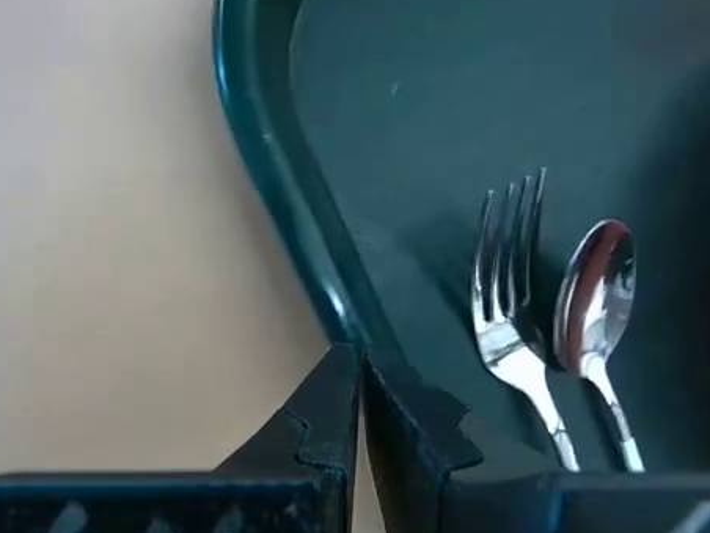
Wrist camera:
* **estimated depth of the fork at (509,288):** 6.6 inches
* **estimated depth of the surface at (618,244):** 6.3 inches
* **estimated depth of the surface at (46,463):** 5.4 inches
